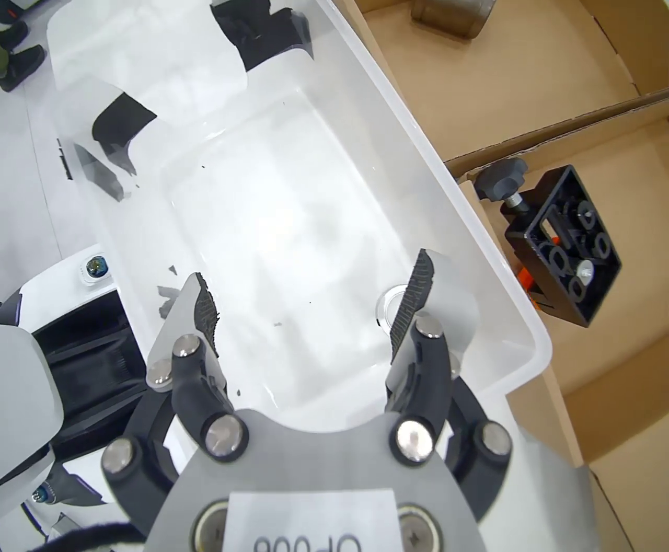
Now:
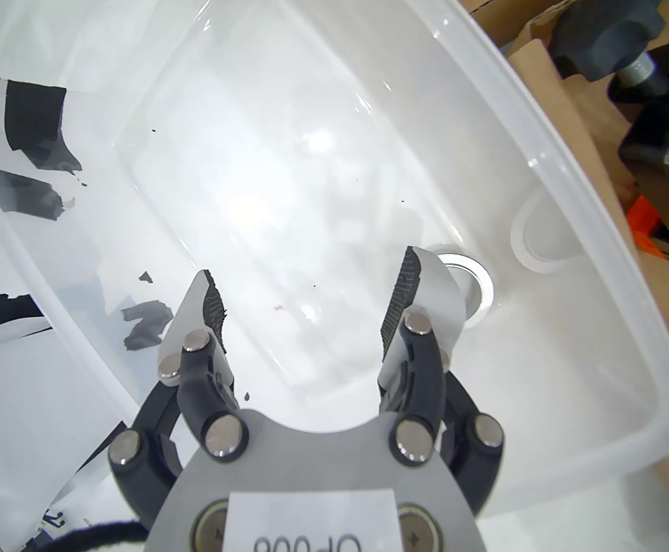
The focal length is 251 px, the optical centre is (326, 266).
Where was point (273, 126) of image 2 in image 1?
[304, 188]
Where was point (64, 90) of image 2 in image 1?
[154, 116]
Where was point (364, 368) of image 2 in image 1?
[341, 380]
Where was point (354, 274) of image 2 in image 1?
[345, 299]
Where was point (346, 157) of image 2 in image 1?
[352, 218]
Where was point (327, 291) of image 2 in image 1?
[322, 311]
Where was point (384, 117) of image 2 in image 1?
[379, 200]
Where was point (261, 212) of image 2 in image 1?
[281, 243]
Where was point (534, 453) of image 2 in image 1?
hidden
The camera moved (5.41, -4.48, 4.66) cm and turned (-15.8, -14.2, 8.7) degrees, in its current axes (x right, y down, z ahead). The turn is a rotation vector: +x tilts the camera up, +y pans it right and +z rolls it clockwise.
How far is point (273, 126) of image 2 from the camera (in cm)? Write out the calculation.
Match in image 1: (304, 188)
Lens distortion: small
Without the rotation = (304, 188) rotated by (15.8, 14.2, -8.7) degrees = (349, 102)
Shift in x = 349 − 273 = 76 px
Pixels from centre = 349 − 326 = 23 px
Depth = (focal length × move right − pixels from centre × move ahead) / shift = (251 × 5.41 − 23 × 4.66) / 76 = (1357.91 − 107.18) / 76 = 1250.73 / 76 = 16.5 cm
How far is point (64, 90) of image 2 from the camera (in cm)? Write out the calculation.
Match in image 1: (154, 116)
Lens distortion: too large to triangulate
Estimated depth ≈ 14.8 cm
